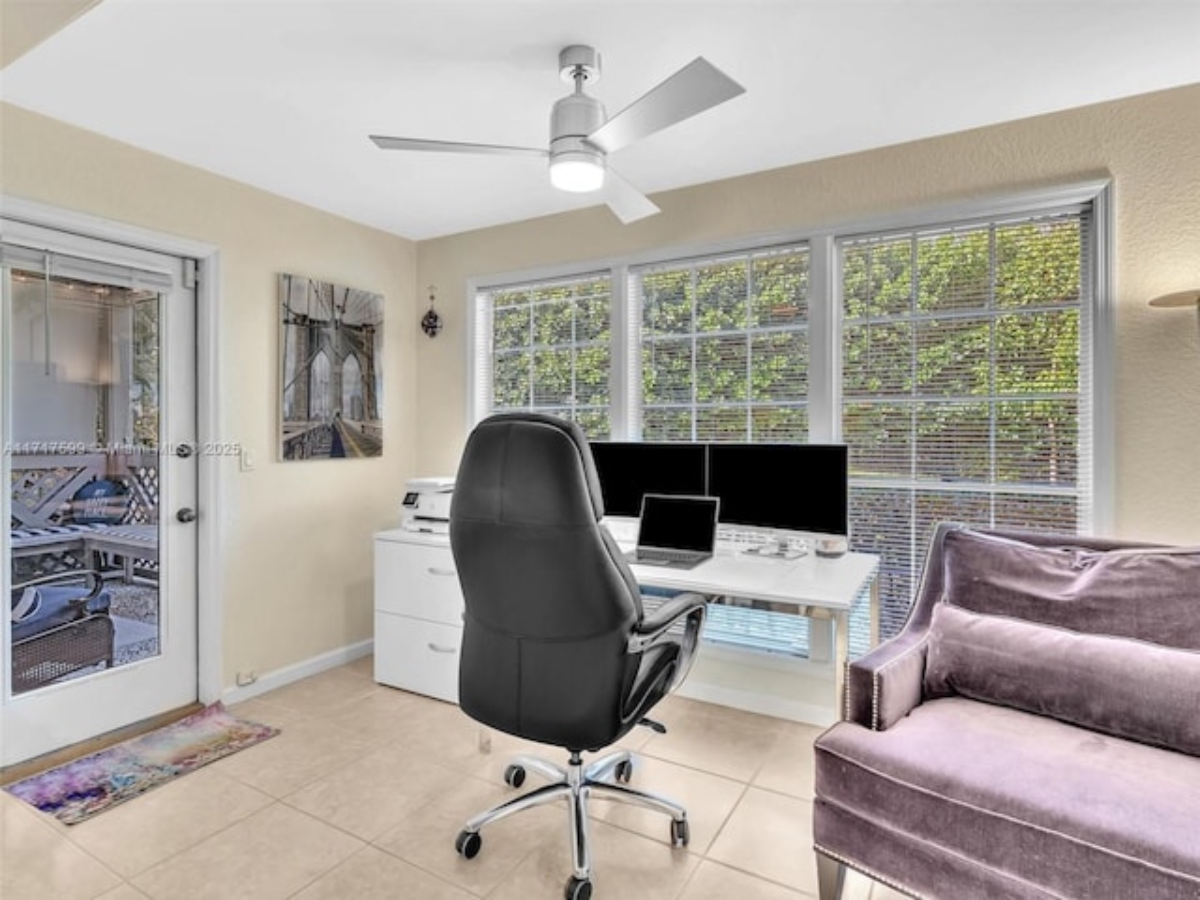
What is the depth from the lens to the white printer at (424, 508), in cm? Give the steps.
Edges: (428, 477), (428, 532)
Actual size across the line of sight ≈ 27.4 cm
Size in pixels = 532 - 477 = 55 px
Focal length ≈ 650 px
Distance from the camera = focal length × actual size / size in pixels = 650 × 27.4 / 55 = 323.8 cm
